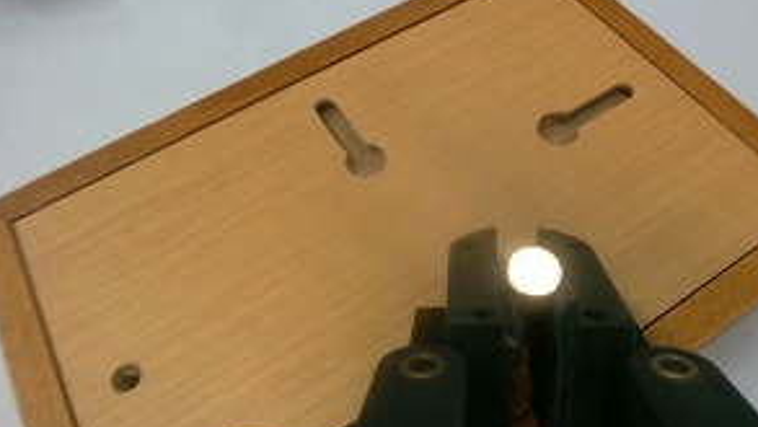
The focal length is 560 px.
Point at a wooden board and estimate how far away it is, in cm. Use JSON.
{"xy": [203, 260], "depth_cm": 12.6}
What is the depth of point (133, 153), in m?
0.14
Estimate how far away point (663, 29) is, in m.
0.18
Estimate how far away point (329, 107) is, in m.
0.15
